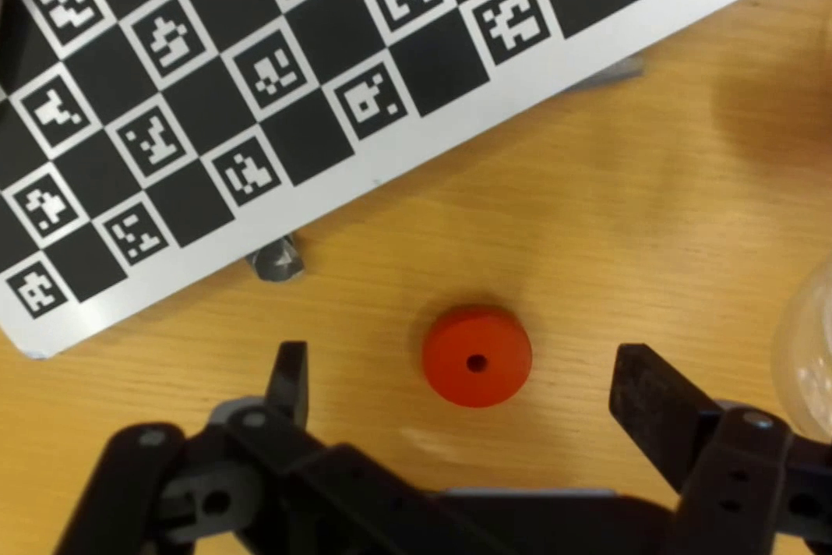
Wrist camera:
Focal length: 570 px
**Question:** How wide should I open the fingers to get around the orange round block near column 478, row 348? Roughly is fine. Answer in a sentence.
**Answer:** The real-world width of the orange round block near column 478, row 348 is close to 4 centimeters.

